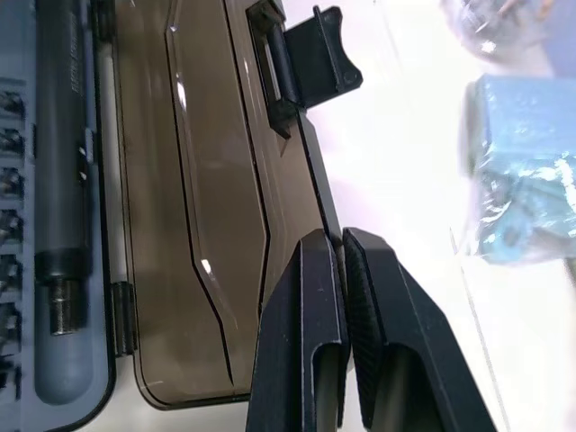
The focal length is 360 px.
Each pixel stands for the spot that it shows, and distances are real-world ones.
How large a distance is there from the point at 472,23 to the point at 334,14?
1.243ft

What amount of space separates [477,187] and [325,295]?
29.8 centimetres

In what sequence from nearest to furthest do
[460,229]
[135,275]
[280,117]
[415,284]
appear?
[415,284] → [280,117] → [135,275] → [460,229]

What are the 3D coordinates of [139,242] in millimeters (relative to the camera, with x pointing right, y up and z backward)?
(-62, -12, -153)

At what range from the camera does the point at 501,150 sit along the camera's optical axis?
0.304 meters

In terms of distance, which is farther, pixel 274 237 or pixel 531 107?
pixel 531 107

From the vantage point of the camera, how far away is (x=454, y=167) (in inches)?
12.60

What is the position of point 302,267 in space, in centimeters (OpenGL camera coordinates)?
(0.4, -1.1, -7.4)

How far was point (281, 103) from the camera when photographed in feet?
0.375

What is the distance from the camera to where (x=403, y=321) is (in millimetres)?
63

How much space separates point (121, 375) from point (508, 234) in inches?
11.95

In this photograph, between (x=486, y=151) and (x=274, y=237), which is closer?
(x=274, y=237)

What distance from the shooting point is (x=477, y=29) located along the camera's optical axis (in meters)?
0.402

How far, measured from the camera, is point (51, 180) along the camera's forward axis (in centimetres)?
14.8

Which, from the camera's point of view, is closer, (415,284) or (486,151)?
(415,284)

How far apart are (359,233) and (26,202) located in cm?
13.4

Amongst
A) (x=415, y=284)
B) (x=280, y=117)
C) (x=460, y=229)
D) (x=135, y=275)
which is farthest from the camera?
(x=460, y=229)

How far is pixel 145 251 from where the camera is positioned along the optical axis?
0.152m

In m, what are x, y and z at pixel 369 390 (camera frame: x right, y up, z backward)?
(0.016, -0.032, -0.065)

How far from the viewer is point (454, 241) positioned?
29.5 cm

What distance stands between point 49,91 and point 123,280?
9.4cm

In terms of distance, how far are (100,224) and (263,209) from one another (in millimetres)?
81

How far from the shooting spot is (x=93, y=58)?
0.179 m
